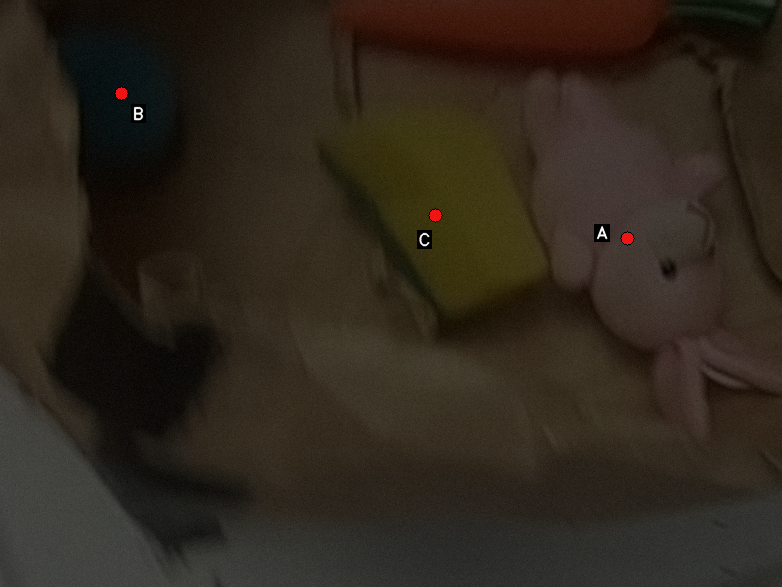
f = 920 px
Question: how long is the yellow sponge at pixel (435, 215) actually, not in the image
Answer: 2.3 in.

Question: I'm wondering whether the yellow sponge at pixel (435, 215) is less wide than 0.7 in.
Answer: No.

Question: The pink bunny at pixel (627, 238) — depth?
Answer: 9.4 in.

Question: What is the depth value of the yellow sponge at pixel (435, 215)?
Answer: 9.4 in.

